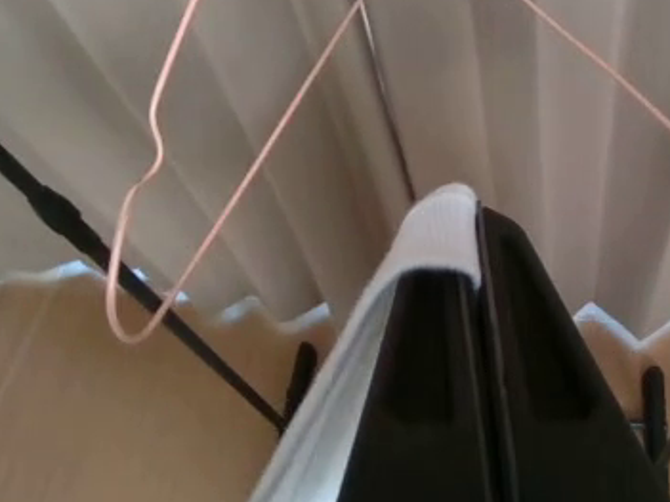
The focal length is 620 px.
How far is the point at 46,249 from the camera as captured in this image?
1526 millimetres

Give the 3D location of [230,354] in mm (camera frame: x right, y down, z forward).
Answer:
(-244, 247, 1540)

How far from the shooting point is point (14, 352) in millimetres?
1724

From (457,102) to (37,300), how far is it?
4.667 feet

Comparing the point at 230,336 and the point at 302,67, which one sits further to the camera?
the point at 230,336

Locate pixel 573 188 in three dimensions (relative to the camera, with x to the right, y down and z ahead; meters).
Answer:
(0.358, -0.095, 0.894)

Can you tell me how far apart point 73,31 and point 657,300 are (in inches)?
39.58

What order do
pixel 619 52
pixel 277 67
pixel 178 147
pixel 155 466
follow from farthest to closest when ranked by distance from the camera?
pixel 155 466, pixel 178 147, pixel 277 67, pixel 619 52

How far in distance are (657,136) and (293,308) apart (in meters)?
0.902

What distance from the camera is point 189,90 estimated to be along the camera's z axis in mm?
889

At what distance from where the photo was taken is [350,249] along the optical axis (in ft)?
3.811

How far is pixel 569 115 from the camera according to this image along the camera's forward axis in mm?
770

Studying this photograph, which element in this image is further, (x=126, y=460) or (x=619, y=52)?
(x=126, y=460)

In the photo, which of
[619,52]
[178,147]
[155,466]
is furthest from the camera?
[155,466]

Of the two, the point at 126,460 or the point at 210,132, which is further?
the point at 126,460

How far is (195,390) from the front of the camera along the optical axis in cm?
151.3

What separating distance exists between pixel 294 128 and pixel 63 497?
1049mm

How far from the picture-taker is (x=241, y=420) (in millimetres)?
1436

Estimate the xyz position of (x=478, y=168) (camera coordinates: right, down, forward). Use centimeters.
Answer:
(21.7, -12.4, 91.7)

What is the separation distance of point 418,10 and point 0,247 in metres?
1.237

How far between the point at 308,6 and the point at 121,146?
457 millimetres

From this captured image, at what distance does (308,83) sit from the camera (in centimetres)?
77.6

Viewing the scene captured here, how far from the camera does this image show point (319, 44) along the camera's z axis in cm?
77.3
